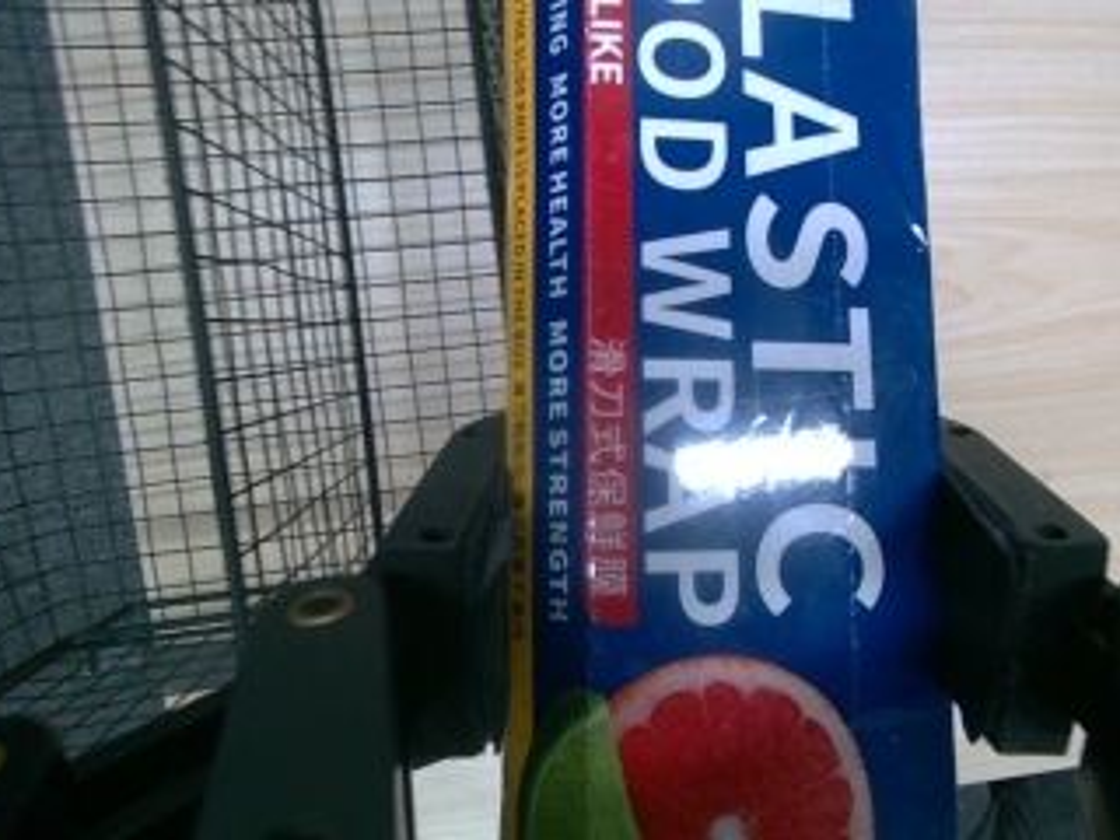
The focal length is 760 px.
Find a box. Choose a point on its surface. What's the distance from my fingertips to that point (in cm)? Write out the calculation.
Where the fingertips would meet: at (702, 470), depth ~ 11.4 cm
Box: at (733, 712), depth ~ 8.0 cm
Ahead = object depth - fingertip depth = 8.0 - 11.4 = -3.4 cm
Right of the fingertips ~ 0.1 cm
Down from the fingertips ~ 2.3 cm
Straight-line distance = sqrt(ahead**2 + right**2 + down**2) = sqrt((-3.4)**2 + 0.1**2 + 2.3**2) = 4.1 cm
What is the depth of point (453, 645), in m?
0.07
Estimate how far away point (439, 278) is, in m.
0.32
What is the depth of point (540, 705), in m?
0.08
